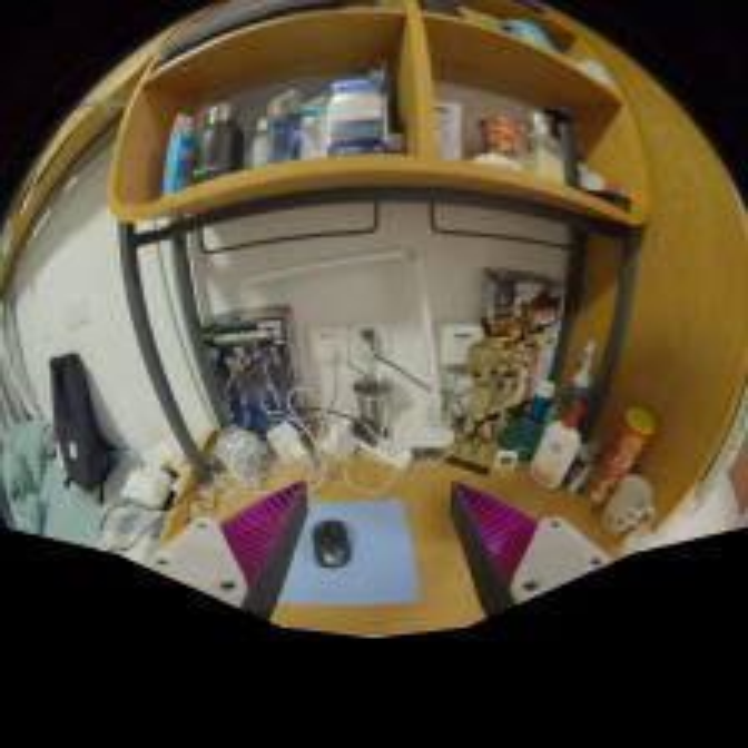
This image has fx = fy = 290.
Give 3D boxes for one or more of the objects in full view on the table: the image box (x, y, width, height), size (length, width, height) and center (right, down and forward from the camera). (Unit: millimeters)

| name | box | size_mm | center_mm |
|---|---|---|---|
| white power strip | [357, 437, 57, 34] | [119, 40, 40] | [28, 170, 599] |

